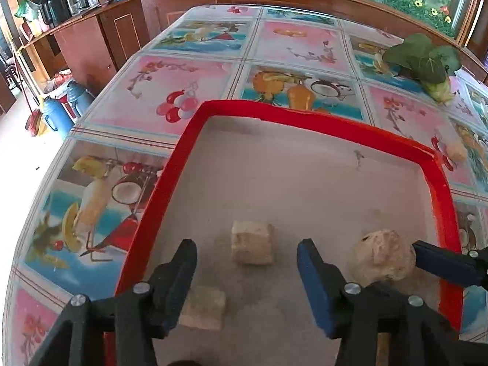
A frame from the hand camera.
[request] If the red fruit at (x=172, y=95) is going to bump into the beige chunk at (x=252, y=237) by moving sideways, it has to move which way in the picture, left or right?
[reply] right
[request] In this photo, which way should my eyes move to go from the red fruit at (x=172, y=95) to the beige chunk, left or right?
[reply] right
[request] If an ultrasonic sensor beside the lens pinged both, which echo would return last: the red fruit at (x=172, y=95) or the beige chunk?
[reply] the red fruit
